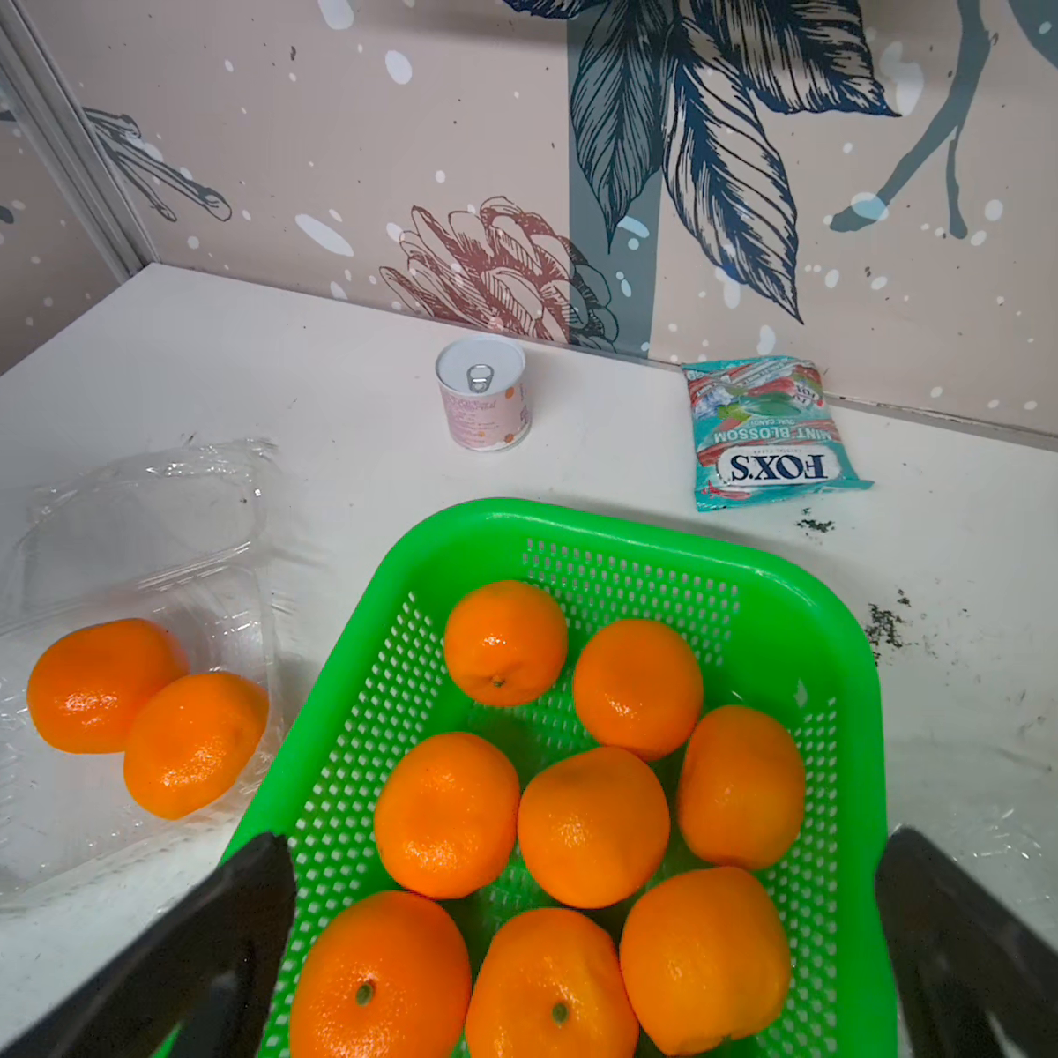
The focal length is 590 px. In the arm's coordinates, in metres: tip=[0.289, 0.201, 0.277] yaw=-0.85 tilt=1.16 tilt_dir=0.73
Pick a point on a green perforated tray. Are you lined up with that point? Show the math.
Green perforated tray: at (661, 542)
Spot straight below the gripper: (599, 983)
Offset right in the image ≈ 0.038 m
Offset up in the image ≈ 0.190 m
Image right, in the arm's axes = (cos(yaw), sin(yaw)) = (cos(-0.85), sin(-0.85)) = (0.660, -0.751)
Image up, in the arm's axes = (-sin(yaw), cos(yaw)) = (0.751, 0.660)
Move = offset right * image right + offset up * image up = 0.038 * (0.660, -0.751) + 0.190 * (0.751, 0.660) = (0.168, 0.097) m
Goal = tip + move = (0.289, 0.201) + (0.168, 0.097) = (0.457, 0.298) m
Length of the move = sqrt(0.168^2 + 0.097^2) = 0.194 m
Lined up (within 0.02 m)? 0.194 >= 0.02, so no
